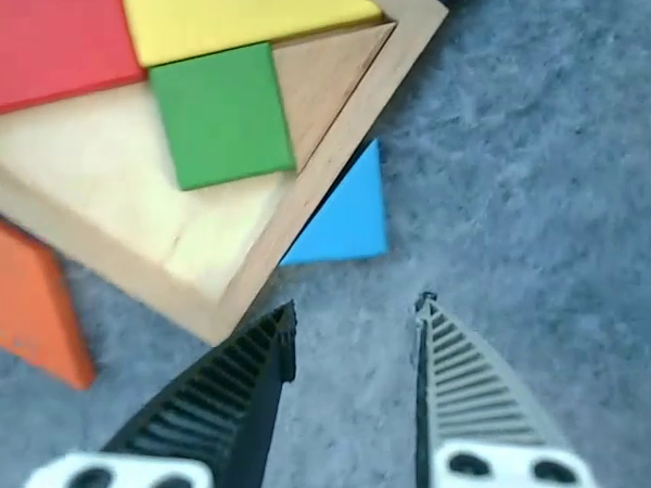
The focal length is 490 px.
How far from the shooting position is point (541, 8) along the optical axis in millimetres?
136

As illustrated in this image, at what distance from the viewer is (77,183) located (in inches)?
6.17

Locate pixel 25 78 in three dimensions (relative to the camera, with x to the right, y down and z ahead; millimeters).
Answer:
(-90, -49, 147)

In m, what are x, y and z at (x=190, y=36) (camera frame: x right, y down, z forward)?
(-0.039, -0.060, 0.141)

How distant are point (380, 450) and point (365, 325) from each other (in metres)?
0.046

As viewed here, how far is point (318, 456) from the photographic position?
0.174 metres

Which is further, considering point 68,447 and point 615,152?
point 68,447

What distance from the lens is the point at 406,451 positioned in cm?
17.0

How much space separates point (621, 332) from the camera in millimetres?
154

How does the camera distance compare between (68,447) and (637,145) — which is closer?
(637,145)

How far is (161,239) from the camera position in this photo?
0.517ft

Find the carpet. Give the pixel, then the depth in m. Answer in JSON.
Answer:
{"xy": [543, 178], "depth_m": 0.146}

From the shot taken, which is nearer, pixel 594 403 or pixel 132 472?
pixel 132 472

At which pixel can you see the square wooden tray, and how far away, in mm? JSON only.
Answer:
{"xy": [400, 48], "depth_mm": 137}

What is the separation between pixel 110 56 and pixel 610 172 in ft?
0.492

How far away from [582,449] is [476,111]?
0.384 ft

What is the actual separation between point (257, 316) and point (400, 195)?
0.062 m

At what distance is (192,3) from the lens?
0.139 meters

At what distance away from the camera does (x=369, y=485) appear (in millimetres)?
175

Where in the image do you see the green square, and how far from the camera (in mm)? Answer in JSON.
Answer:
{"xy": [222, 112], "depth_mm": 145}
